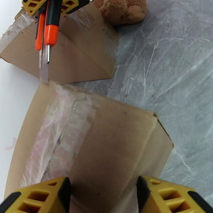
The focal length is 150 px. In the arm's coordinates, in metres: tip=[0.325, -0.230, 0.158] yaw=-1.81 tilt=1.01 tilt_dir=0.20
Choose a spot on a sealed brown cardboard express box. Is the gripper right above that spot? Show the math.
Sealed brown cardboard express box: at (108, 140)
Spot straight below the gripper: (108, 181)
Error right in the image ~ 0.006 m
Error up in the image ~ 0.027 m
Image right, in the arm's axes = (cos(yaw), sin(yaw)) = (cos(-1.81), sin(-1.81)) = (-0.237, -0.972)
Image up, in the arm's axes = (-sin(yaw), cos(yaw)) = (0.972, -0.237)
Move = error right * image right + error up * image up = 0.006 * (-0.237, -0.972) + 0.027 * (0.972, -0.237) = (0.025, -0.012) m
New position = tip + move = (0.325, -0.230) + (0.025, -0.012) = (0.350, -0.242) m
Distance to move = sqrt(0.025**2 + (-0.012)**2) = 0.028 m
Lined up (within 0.02 m)? 0.028 >= 0.02, so no
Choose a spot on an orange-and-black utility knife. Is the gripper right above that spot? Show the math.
Orange-and-black utility knife: at (48, 35)
Spot straight below the gripper: (108, 181)
Error right in the image ~ -0.037 m
Error up in the image ~ 0.121 m
Image right, in the arm's axes = (cos(yaw), sin(yaw)) = (cos(-1.81), sin(-1.81)) = (-0.237, -0.972)
Image up, in the arm's axes = (-sin(yaw), cos(yaw)) = (0.972, -0.237)
Move = error right * image right + error up * image up = -0.037 * (-0.237, -0.972) + 0.121 * (0.972, -0.237) = (0.126, 0.007) m
New position = tip + move = (0.325, -0.230) + (0.126, 0.007) = (0.451, -0.223) m
Distance to move = sqrt(0.126**2 + 0.007**2) = 0.126 m
Lined up (within 0.02 m)? 0.126 >= 0.02, so no
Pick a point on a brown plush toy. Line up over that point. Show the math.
Brown plush toy: at (122, 11)
Spot straight below the gripper: (108, 181)
Error right in the image ~ -0.004 m
Error up in the image ~ 0.306 m
Image right, in the arm's axes = (cos(yaw), sin(yaw)) = (cos(-1.81), sin(-1.81)) = (-0.237, -0.972)
Image up, in the arm's axes = (-sin(yaw), cos(yaw)) = (0.972, -0.237)
Move = error right * image right + error up * image up = -0.004 * (-0.237, -0.972) + 0.306 * (0.972, -0.237) = (0.298, -0.069) m
New position = tip + move = (0.325, -0.230) + (0.298, -0.069) = (0.623, -0.299) m
Distance to move = sqrt(0.298**2 + (-0.069)**2) = 0.306 m
Lined up before moving (within 0.02 m)? 0.306 >= 0.02, so no
